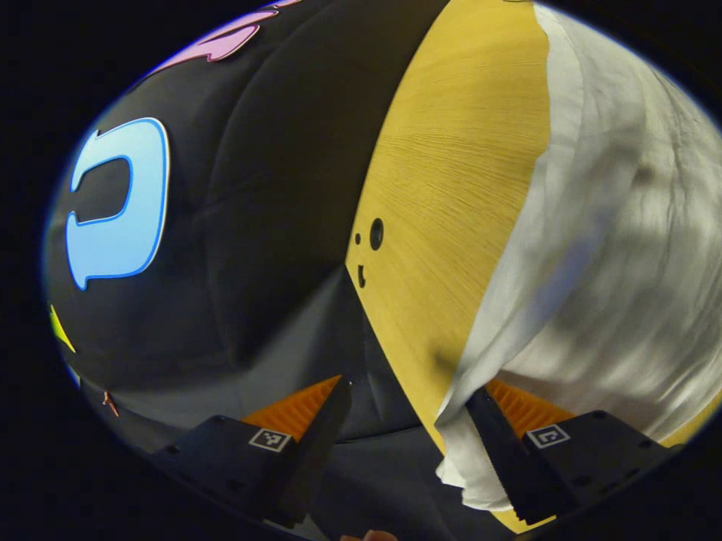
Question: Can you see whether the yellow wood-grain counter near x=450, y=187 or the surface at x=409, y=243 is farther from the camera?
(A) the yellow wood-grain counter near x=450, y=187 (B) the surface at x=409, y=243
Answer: B

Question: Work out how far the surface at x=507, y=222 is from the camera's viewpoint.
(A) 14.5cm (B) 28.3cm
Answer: A

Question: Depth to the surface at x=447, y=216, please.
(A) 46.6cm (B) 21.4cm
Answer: B

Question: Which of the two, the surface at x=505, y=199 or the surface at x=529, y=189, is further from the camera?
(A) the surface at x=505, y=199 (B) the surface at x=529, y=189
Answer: A

